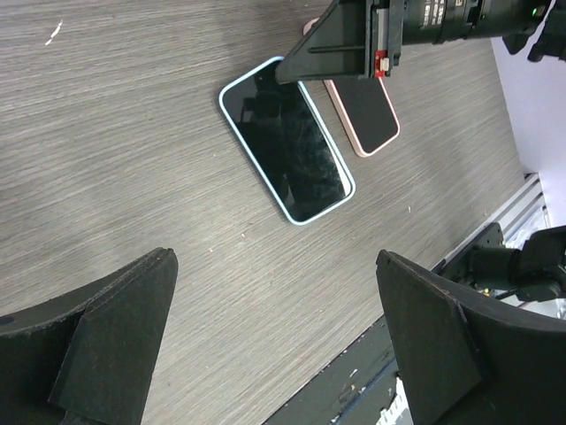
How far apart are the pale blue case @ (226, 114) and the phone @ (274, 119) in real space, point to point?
approx. 49 mm

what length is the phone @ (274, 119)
approx. 160 mm

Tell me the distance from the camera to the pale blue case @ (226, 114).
approx. 318 mm

